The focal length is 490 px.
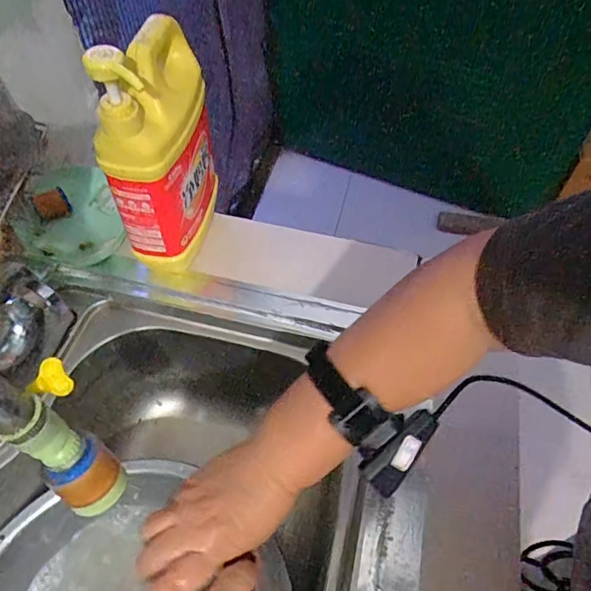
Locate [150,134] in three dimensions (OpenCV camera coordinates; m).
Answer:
(-0.118, -0.131, 0.397)

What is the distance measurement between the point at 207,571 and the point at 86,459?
0.108 metres

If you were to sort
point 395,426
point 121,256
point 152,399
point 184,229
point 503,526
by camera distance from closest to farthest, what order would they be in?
1. point 395,426
2. point 503,526
3. point 184,229
4. point 121,256
5. point 152,399

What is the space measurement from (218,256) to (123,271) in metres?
0.122

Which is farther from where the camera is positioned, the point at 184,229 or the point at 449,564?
the point at 184,229

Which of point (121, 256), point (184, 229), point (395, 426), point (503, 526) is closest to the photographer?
point (395, 426)

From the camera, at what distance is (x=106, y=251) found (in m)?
0.556

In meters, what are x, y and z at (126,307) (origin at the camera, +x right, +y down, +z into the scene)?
(-0.189, 0.013, 0.547)

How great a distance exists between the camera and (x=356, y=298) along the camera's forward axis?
0.620 m

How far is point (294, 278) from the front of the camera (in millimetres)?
622

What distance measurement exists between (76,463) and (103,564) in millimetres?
304

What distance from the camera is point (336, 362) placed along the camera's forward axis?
350 mm

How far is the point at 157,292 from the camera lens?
21.17 inches

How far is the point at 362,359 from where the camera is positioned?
0.341 metres

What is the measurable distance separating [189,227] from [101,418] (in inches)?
10.86

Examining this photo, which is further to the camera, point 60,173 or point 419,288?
point 60,173

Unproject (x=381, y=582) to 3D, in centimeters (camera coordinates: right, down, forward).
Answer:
(6.8, 22.9, 38.7)

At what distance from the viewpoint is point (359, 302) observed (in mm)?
621

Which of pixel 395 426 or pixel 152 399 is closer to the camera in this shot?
pixel 395 426

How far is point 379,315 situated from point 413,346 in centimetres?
3.3

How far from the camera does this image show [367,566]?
0.393 metres

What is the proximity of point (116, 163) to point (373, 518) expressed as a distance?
14.38 inches

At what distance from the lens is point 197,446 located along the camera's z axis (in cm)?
67.2
